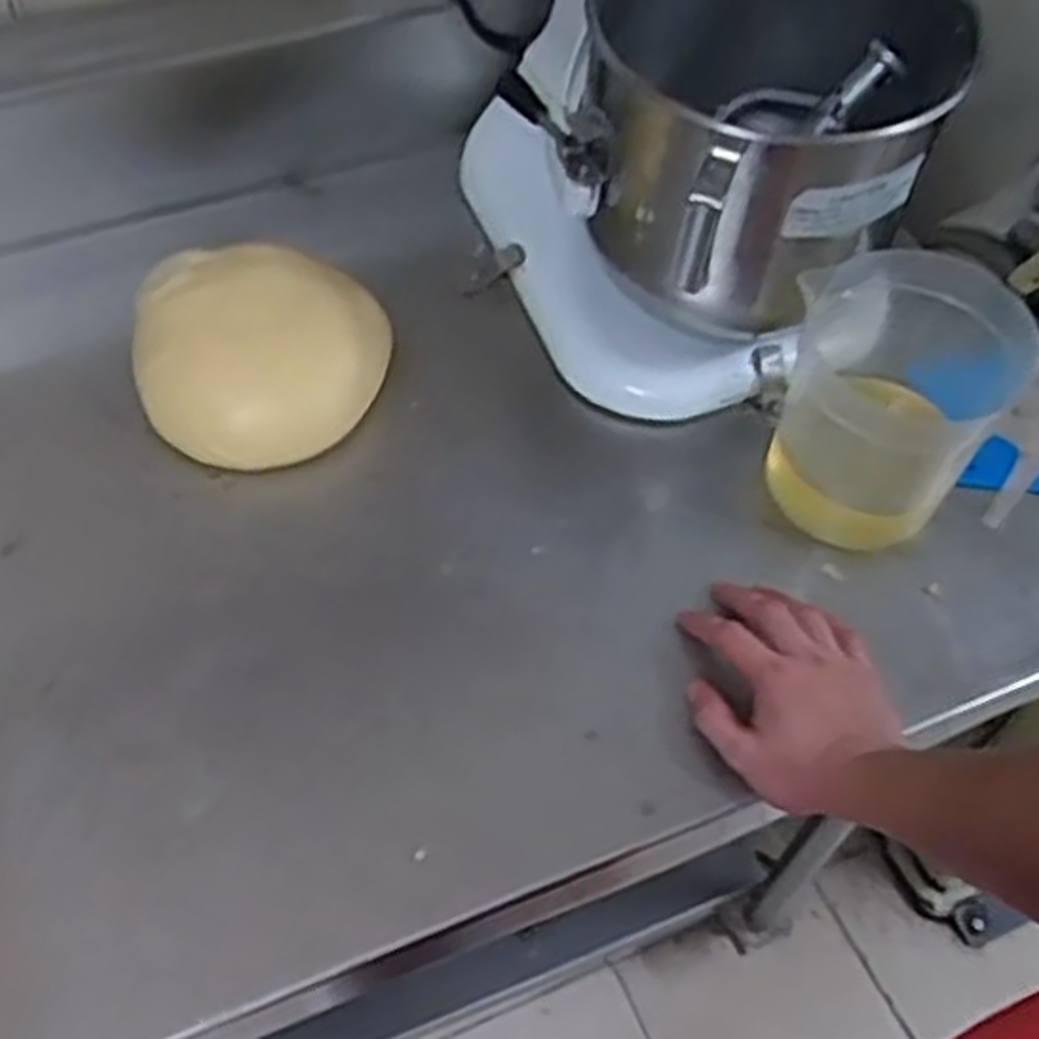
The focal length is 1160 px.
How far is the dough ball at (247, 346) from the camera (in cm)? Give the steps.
Edges: (131, 354), (393, 354)
Actual span ≈ 18.8 cm
Apparent span = 393 - 131 = 262 px
Depth = focal length × actual span / apparent span = 1160 × 18.8 / 262 = 83.2 cm
